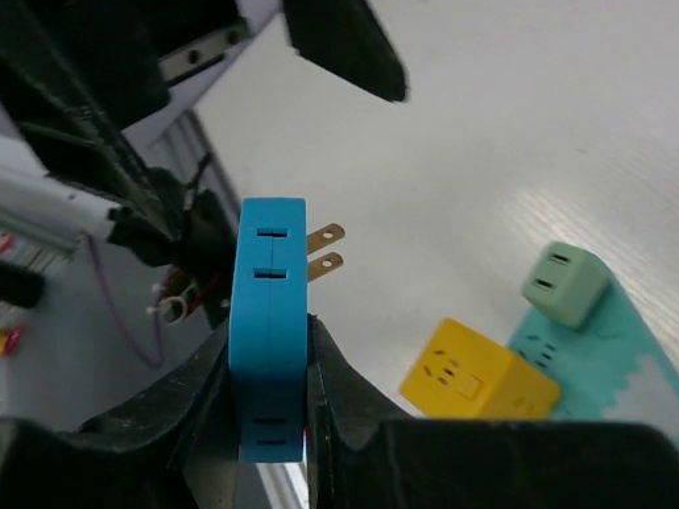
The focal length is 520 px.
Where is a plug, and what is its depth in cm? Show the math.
Location: (566, 284)
Opposite edges: (546, 314), (586, 251)
Apparent size = √((586 - 546)² + (314 - 251)²) = 75 px
Physical size ≈ 4.3 cm
Distance from the camera = focal length × physical size / apparent size = 520 × 4.3 / 75 = 29.8 cm
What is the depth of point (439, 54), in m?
0.531
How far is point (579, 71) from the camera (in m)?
0.428
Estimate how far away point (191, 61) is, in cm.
22.6
